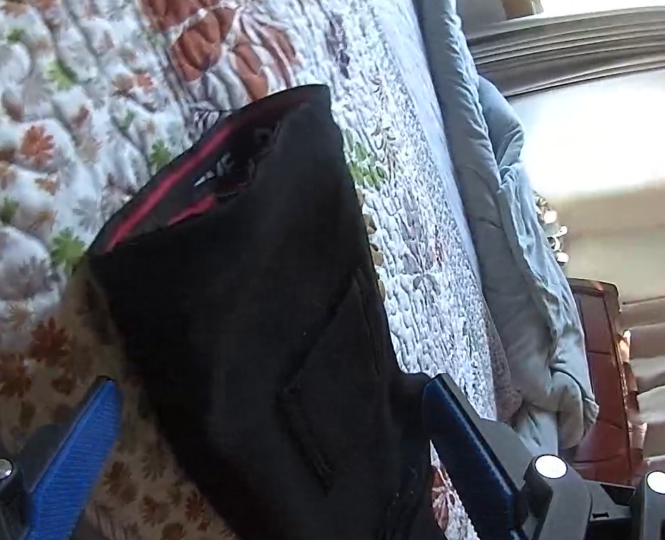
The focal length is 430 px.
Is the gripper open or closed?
The gripper is open.
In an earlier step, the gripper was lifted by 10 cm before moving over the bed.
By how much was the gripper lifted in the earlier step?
10 cm
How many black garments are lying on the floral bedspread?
One
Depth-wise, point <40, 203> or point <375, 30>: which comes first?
point <40, 203>
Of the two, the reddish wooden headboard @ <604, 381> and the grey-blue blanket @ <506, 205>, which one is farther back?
the reddish wooden headboard
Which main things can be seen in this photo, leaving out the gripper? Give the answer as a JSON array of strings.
["black garment", "floral bedspread", "grey-blue duvet", "reddish-brown wooden furniture", "curtains"]
